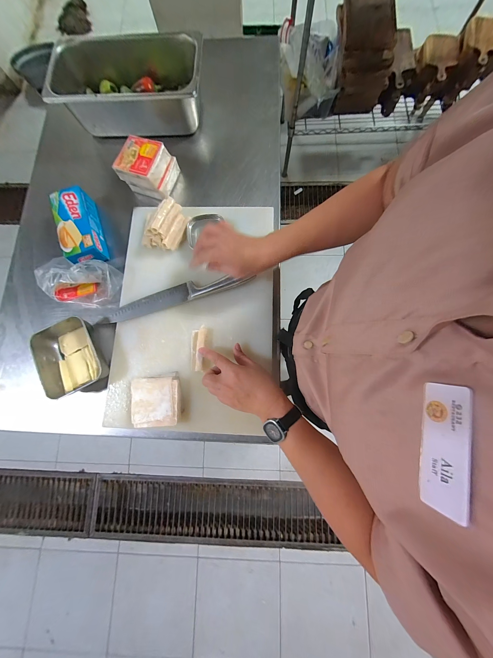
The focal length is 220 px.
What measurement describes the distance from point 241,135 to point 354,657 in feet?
7.21

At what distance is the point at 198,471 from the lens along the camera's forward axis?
1.24 meters

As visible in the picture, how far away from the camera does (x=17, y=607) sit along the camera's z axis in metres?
1.17

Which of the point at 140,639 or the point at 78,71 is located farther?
the point at 140,639

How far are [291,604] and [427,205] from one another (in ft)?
5.87

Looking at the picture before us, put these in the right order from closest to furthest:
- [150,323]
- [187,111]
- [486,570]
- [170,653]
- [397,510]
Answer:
[486,570] → [397,510] → [150,323] → [187,111] → [170,653]

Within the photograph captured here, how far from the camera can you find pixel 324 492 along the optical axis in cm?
28.4

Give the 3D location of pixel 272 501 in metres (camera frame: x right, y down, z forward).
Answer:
(0.154, 1.040, 1.358)

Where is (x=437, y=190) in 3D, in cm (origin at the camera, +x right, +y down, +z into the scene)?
(12.9, -9.3, 15.1)

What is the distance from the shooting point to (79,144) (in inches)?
21.48

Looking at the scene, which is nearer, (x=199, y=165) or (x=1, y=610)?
(x=199, y=165)

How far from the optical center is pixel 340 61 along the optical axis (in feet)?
3.42

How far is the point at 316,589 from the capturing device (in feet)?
3.74

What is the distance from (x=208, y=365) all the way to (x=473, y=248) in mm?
360

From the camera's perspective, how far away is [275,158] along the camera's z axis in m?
0.53

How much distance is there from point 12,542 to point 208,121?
2.13 meters

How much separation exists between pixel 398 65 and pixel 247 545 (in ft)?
8.72

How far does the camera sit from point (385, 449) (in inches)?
7.01

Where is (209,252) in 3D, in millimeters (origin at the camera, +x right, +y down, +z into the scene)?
(-59, -124, 363)

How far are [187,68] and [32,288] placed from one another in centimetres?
61.9

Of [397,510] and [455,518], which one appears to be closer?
[455,518]

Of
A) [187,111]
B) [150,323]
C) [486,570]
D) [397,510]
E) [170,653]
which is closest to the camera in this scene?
[486,570]

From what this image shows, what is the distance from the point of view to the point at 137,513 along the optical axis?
130.7cm
